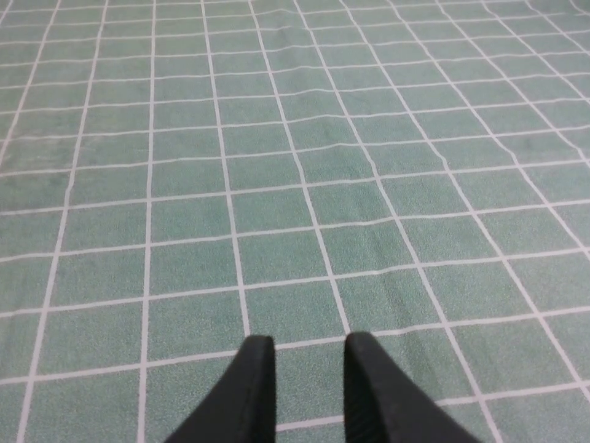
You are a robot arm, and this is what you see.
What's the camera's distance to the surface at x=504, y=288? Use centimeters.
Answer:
Approximately 29.4cm.
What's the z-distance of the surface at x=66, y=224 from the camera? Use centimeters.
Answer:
Around 32.6cm.
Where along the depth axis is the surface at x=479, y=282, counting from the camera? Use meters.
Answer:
It's 0.296m away.
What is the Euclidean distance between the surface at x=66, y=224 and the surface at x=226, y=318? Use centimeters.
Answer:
12.1cm
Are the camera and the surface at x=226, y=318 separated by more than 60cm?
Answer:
No.
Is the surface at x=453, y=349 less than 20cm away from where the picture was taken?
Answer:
No.
